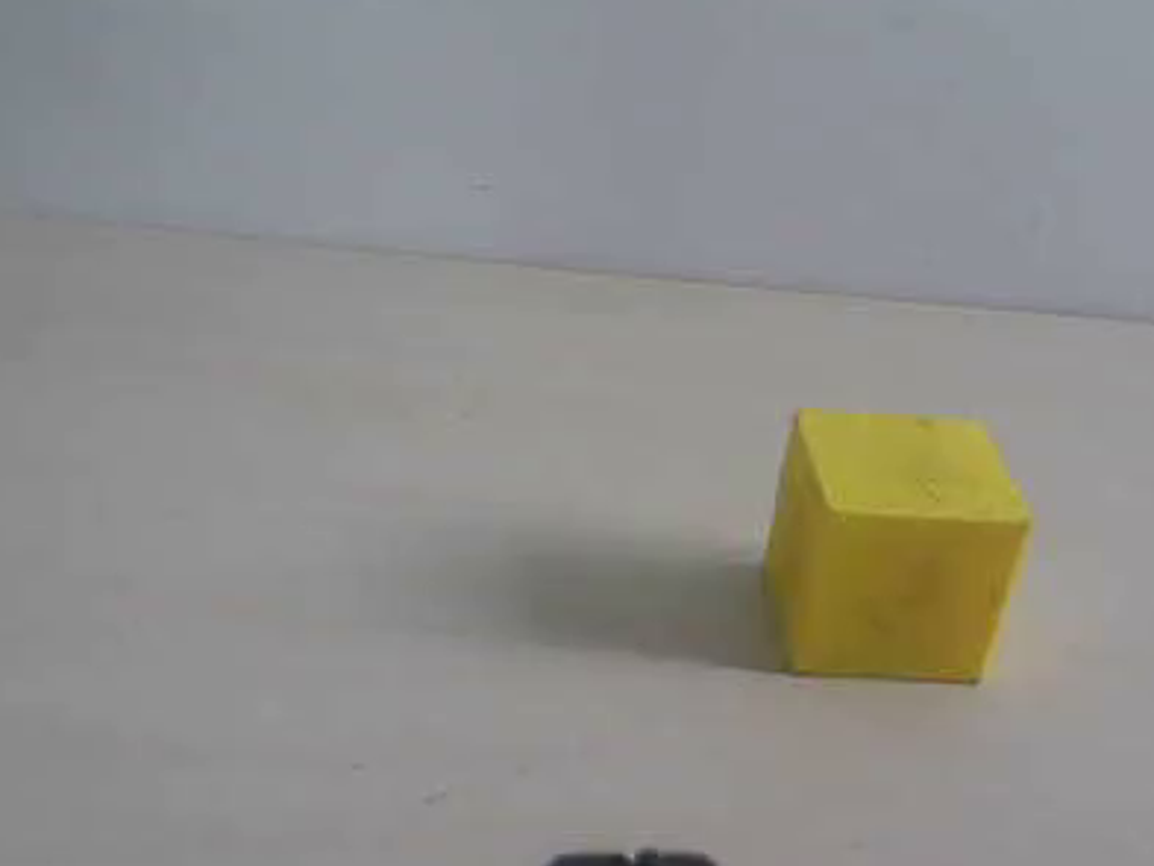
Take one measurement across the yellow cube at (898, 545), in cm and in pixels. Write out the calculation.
Real size ≈ 7.9 cm
Opposite edges: (891, 680), (905, 416)
Apparent size = √((905 − 891)² + (680 − 416)²) = 264 px
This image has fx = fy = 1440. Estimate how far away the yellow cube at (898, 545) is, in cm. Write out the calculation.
Depth = focal length × real size / apparent size = 1440 × 7.9 / 264 = 43.1 cm
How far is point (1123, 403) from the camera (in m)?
0.599
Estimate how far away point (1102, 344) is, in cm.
64.4
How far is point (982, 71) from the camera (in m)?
0.595
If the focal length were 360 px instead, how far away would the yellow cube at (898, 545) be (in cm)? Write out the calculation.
Depth = focal length × real size / apparent size = 360 × 7.9 / 264 = 10.8 cm
